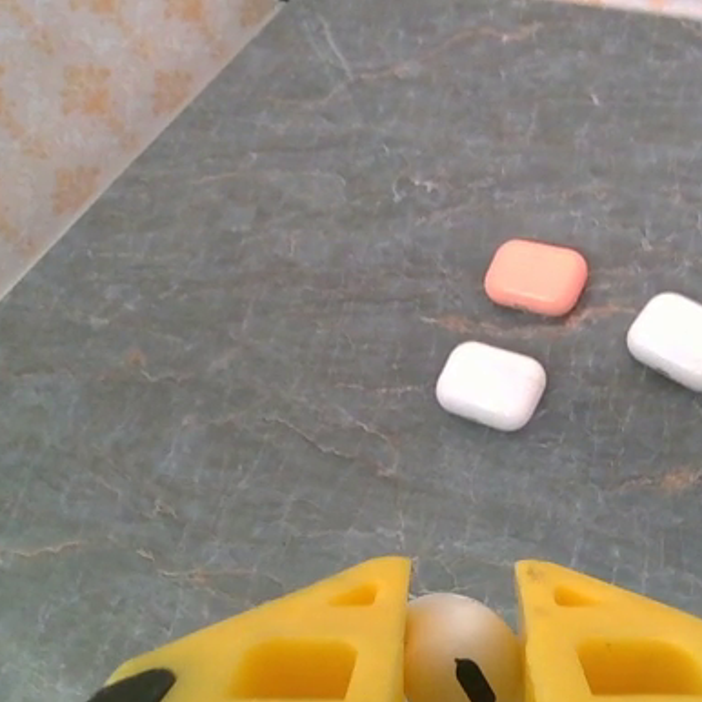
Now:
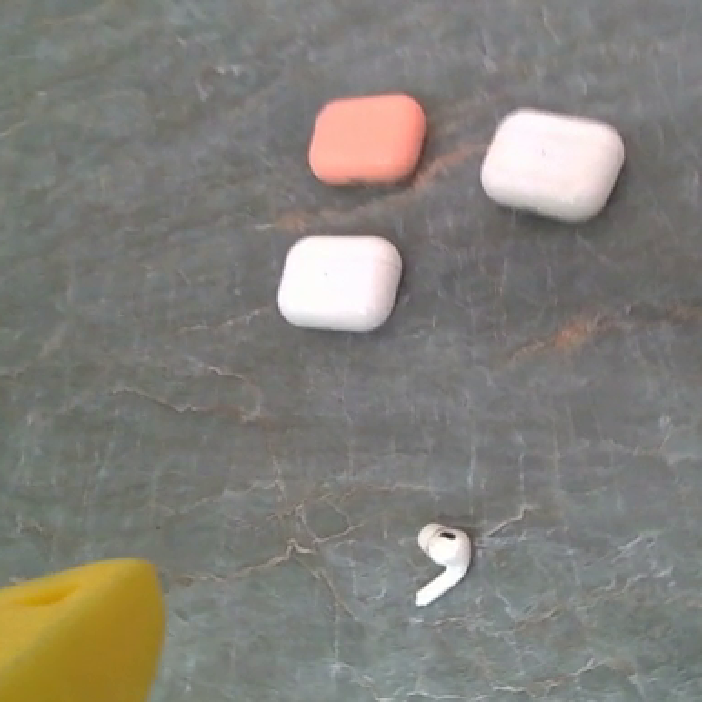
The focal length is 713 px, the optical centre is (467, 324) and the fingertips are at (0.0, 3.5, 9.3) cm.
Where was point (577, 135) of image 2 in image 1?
out of view
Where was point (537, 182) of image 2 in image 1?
[673, 352]
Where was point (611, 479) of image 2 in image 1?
[689, 605]
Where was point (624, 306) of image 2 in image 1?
out of view
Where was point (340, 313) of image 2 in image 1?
[487, 410]
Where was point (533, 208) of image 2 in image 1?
[665, 371]
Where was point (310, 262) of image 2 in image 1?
[471, 362]
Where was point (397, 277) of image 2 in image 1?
[540, 394]
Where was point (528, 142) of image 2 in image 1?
[672, 319]
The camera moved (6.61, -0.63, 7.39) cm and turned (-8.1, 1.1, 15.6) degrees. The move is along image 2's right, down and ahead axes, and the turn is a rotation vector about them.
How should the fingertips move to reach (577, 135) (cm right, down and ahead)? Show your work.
Match in image 1: out of view, so can't triangulate
Depth by eye ≈ 30.0 cm
Right of the camera = (x - centre x) × depth / focal length = (577 - 467) × 30.0 / 713 = 4.6 cm
Down from the camera = (y - centre y) × depth / focal length = (135 - 324) × 30.0 / 713 = -8.0 cm
From the fingertips = (right, down, depth) - fingertips = (4.6, -8.0, 30.0) - (0.0, 3.5, 9.3) = (4.6, -11.5, 20.7) cm
Between the fingers? no
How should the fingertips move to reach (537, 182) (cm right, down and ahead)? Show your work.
Match in image 1: (673, 352)
Lens distortion: small
With the camera's turn undone = (673, 352) rotated by (8.1, -1.1, -15.6) degrees = (647, 197)
Shift in x = 647 - 537 = 110 px
Pixels from centre = 647 - 467 = 180 px
Depth = (focal length × move right - pixels from centre × move ahead) / shift = (713 × 6.61 - 180 × 7.39) / 110 = (4712.93 - 1330.2) / 110 = 3382.73 / 110 = 30.8 cm
Right of the camera = (x - centre x) × depth / focal length = (537 - 467) × 30.8 / 713 = 3.0 cm
Down from the camera = (y - centre y) × depth / focal length = (182 - 324) × 30.8 / 713 = -6.1 cm
From the fingertips = (right, down, depth) - fingertips = (3.0, -6.1, 30.8) - (0.0, 3.5, 9.3) = (3.0, -9.6, 21.5) cm
Between the fingers? no
